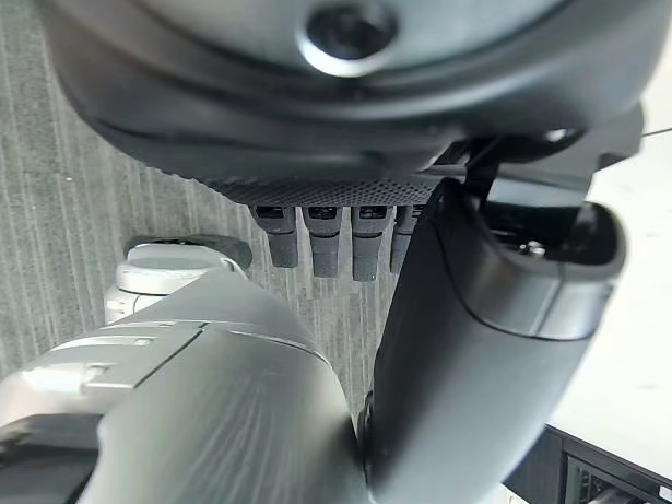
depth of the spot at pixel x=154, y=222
0.551 m
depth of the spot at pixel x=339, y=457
0.085 m
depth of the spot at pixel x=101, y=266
0.530 m
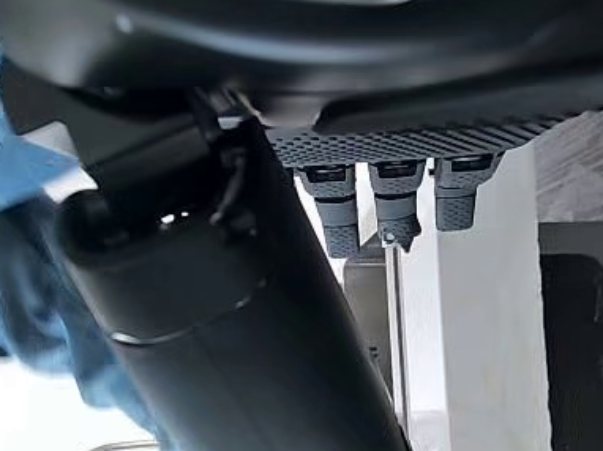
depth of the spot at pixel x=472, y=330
0.258 m
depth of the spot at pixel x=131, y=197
0.062 m
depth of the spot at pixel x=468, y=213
0.185 m
